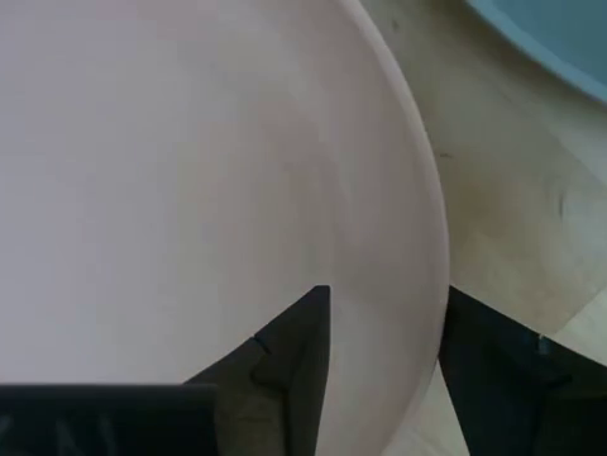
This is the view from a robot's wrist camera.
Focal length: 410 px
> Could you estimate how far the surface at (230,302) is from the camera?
around 12.5 cm
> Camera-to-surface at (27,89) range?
around 11.6 cm
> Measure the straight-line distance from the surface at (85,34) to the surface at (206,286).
around 7.4 cm
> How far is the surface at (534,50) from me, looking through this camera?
around 8.1 cm
